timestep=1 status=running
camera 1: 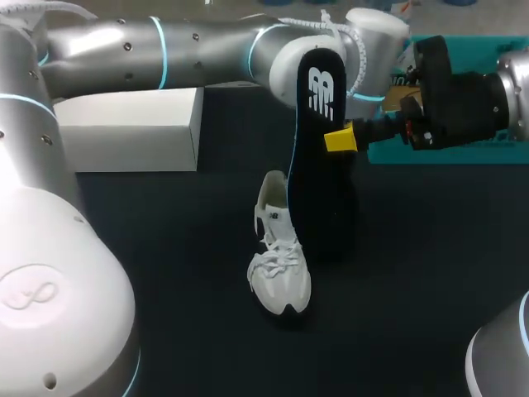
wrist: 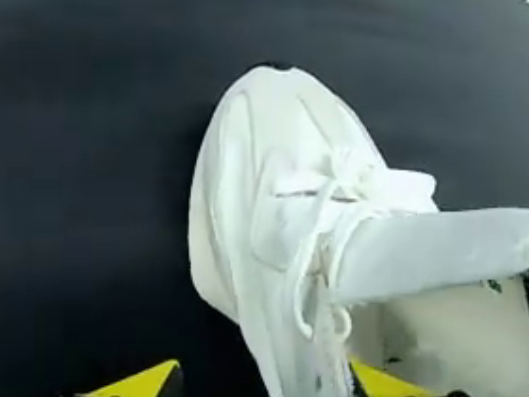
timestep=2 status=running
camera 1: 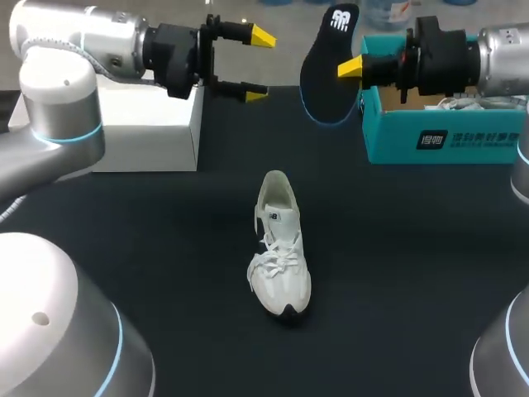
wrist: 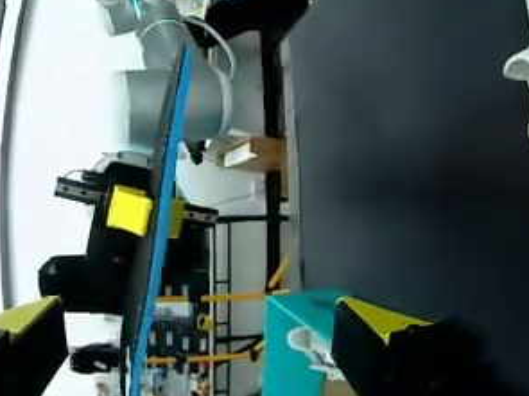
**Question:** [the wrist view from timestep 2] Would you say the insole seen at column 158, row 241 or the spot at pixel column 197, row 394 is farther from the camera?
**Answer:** spot at pixel column 197, row 394

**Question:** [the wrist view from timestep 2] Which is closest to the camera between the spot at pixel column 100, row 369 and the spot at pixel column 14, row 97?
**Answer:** spot at pixel column 100, row 369

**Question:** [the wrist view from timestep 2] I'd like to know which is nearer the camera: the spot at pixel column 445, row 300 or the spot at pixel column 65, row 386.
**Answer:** spot at pixel column 445, row 300

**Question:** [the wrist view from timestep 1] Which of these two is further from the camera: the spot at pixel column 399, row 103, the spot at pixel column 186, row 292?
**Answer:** spot at pixel column 399, row 103

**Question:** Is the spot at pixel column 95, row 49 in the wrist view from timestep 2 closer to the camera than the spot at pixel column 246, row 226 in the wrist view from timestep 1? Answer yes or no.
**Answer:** no

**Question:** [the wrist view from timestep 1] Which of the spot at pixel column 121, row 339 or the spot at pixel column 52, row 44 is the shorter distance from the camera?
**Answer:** spot at pixel column 121, row 339

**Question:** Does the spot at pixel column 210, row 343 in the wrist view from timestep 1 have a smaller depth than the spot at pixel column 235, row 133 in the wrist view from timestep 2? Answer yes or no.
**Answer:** yes

